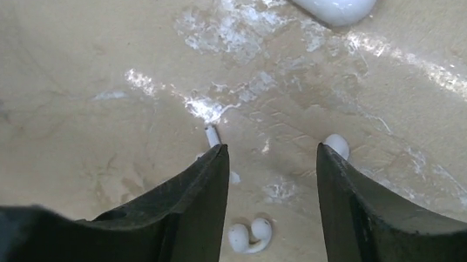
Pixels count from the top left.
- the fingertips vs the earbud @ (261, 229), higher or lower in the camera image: Higher.
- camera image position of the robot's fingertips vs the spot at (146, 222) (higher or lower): Higher.
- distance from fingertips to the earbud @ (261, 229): 0.087 m.
